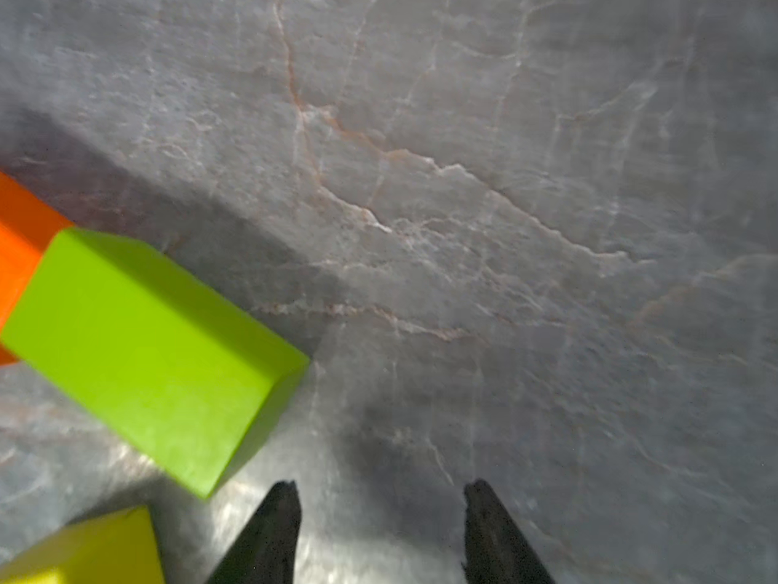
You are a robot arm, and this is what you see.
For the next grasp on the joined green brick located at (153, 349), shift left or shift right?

left

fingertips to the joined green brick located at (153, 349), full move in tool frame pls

left 1.8 inches, up 1.4 inches, forward 0.3 inches

